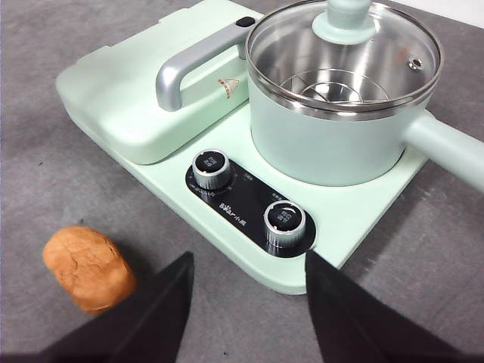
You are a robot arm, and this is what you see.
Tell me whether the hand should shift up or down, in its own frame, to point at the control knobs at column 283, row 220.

Down

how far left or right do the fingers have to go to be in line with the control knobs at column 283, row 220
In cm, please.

Right: 2.7 cm

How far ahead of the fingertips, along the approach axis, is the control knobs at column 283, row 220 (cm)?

About 13.3 cm

